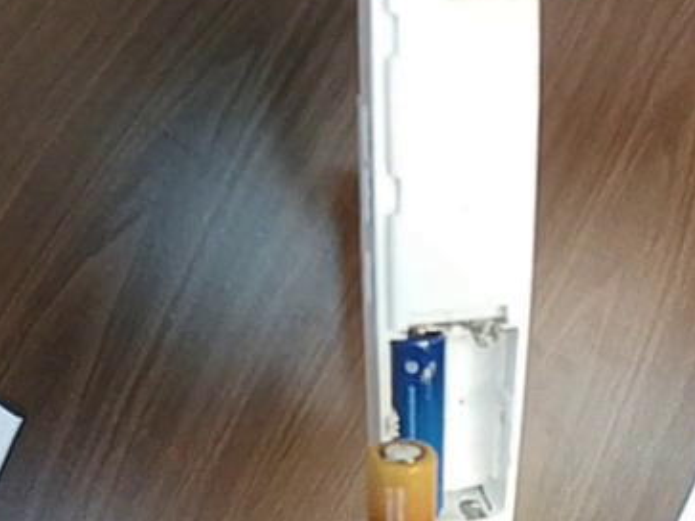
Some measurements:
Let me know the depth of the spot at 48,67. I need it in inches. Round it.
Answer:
10
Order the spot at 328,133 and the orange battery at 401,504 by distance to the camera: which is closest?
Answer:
orange battery at 401,504
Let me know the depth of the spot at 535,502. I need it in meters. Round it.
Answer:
0.25
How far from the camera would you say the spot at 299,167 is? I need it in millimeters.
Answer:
261
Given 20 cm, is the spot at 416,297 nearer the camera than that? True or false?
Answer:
True
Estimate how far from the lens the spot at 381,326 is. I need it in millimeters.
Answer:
115
